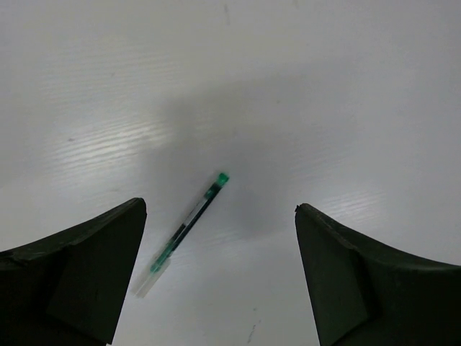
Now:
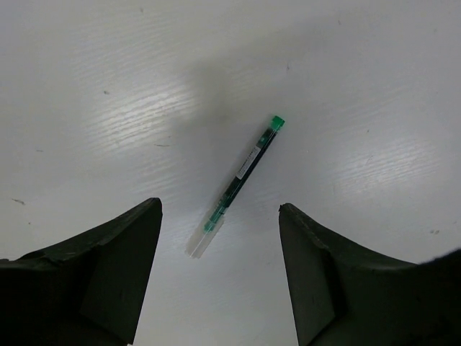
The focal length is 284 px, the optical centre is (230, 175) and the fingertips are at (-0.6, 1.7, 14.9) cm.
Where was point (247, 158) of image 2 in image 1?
[195, 206]
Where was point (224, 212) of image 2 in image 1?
[170, 255]
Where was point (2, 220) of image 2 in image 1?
out of view
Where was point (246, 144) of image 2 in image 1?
[199, 190]
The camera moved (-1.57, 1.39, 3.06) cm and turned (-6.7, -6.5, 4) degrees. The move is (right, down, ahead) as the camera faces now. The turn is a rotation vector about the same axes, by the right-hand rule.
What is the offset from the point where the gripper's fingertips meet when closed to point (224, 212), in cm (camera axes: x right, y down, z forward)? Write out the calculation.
In image 1: (170, 255)
Lens distortion: small
With the camera's turn undone = (170, 255) rotated by (6.7, 6.5, -4) degrees = (208, 222)
Disparity in x = 208 - 224 = -16 px
Pixels from centre = 208 - 230 = -22 px
Depth = (focal length * move right - pixels from centre * move ahead) / disparity = (284 * (-1.57) - (-22) * 3.06) / (-16) = (-445.88 - (-67.32)) / (-16) = -378.56 / (-16) = 23.7 cm
Right of the camera = (x - centre x) * depth / focal length = (224 - 230) * 23.7 / 284 = -0.5 cm
Down from the camera = (y - centre y) * depth / focal length = (212 - 175) * 23.7 / 284 = 3.1 cm
Offset = (right, down, depth) - fingertips = (-0.5, 3.1, 23.7) - (-0.6, 1.7, 14.9) = (0.1, 1.4, 8.8) cm
Between the fingers? no
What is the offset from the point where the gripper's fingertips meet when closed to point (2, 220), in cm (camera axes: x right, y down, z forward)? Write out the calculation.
In image 1: out of view, so can't triangulate
Depth: about 23.3 cm
Right of the camera: about -19.0 cm
Down from the camera: about 3.7 cm
Offset = (right, down, depth) - fingertips = (-19.0, 3.7, 23.3) - (-0.6, 1.7, 14.9) = (-18.4, 2.0, 8.4) cm
Between the fingers? no
